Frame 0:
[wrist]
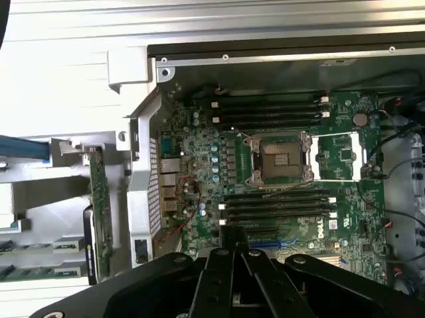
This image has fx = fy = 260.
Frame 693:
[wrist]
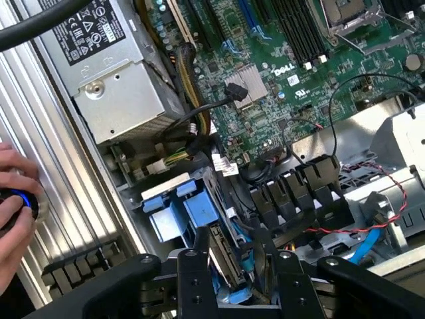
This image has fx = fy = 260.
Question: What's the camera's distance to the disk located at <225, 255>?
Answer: ~23 cm

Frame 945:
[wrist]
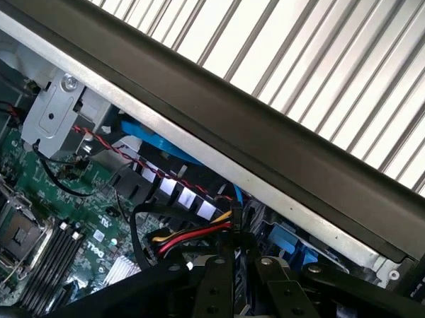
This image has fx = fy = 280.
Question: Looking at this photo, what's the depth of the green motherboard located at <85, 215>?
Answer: ~35 cm

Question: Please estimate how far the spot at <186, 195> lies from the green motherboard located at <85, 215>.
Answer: ~18 cm

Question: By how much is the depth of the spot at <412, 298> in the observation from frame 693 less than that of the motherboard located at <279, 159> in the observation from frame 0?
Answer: 28 cm

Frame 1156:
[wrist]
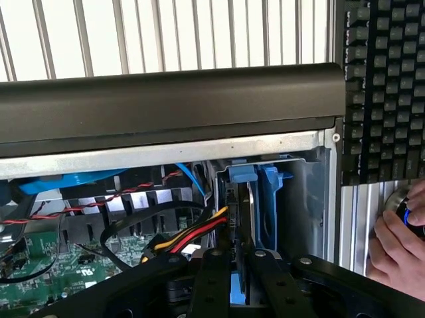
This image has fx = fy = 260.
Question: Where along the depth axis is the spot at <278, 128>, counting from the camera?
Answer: ~15 cm

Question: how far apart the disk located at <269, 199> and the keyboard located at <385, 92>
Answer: ~21 cm

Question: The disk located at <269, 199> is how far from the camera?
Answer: ~20 cm

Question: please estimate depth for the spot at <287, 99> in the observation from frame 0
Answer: ~36 cm

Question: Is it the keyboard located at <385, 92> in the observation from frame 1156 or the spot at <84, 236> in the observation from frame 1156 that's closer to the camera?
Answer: the spot at <84, 236> in the observation from frame 1156

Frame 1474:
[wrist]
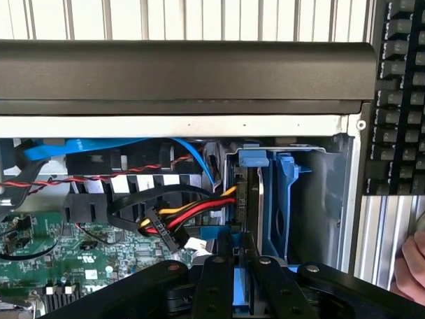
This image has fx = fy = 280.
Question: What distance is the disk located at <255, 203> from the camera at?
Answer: ~17 cm

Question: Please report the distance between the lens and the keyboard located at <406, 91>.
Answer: ~28 cm

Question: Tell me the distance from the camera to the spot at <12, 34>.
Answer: ~29 cm

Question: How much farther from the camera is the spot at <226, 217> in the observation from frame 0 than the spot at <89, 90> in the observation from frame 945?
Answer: 9 cm

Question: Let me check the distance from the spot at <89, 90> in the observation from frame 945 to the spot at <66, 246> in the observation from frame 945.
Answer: ~21 cm

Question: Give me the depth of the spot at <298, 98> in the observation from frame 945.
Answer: ~32 cm

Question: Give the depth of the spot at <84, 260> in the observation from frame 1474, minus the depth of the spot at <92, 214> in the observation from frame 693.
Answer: -8 cm

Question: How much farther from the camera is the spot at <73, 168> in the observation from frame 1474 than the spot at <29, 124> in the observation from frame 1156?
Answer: 8 cm

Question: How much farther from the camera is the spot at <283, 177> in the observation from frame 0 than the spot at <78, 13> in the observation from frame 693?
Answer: 16 cm

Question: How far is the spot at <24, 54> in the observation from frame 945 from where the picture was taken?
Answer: ~28 cm

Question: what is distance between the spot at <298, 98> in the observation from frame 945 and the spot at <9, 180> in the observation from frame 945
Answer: ~39 cm

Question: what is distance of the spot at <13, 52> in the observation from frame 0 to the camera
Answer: ~38 cm

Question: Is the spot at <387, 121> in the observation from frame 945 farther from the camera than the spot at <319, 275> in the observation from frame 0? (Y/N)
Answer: Y

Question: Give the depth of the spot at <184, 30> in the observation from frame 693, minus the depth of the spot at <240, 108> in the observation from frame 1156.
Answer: 19 cm

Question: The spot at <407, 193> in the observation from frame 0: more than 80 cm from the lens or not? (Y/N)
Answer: N

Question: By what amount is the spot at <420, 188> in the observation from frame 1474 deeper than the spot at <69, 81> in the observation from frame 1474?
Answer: ~16 cm

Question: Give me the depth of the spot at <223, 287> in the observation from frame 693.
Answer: ~25 cm

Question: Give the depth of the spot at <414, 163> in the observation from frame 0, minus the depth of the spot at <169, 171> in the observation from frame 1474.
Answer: 15 cm

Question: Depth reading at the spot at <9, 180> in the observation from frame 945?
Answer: ~38 cm

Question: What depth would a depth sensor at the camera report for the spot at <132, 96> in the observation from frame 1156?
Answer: ~13 cm

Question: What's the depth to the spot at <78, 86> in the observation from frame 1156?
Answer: ~13 cm

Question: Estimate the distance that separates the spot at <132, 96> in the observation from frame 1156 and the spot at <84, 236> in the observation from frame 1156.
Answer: ~15 cm

